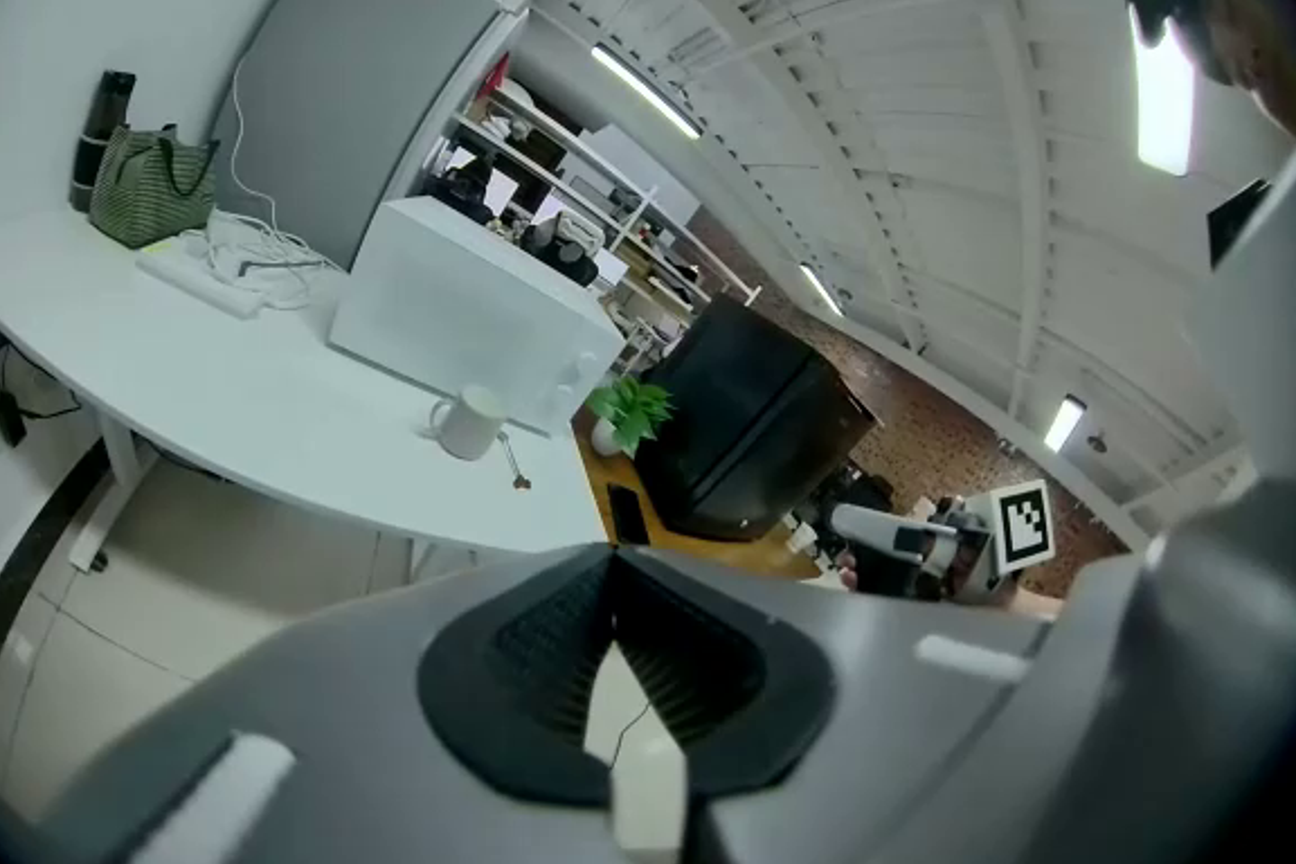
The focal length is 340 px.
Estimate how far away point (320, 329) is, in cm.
47.6
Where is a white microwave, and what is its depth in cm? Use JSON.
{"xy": [446, 304], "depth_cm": 48.6}
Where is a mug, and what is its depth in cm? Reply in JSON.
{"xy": [464, 433], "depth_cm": 46.4}
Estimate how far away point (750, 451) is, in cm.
64.0
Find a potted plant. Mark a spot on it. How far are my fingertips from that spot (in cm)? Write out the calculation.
Where the fingertips would meet: pixel (632, 539), depth ≈ 11.0 cm
Potted plant: pixel (626, 428), depth ≈ 69.8 cm
Forward = object depth - fingertip depth = 69.8 - 11.0 = 58.8 cm
Right of the fingertips ≈ 2.9 cm
Down from the fingertips ≈ 4.0 cm
Straight-line distance = sqrt(forward^2 + right^2 + down^2) = sqrt(58.8^2 + 2.9^2 + 4.0^2) = 59.0 cm
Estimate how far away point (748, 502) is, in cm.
74.0
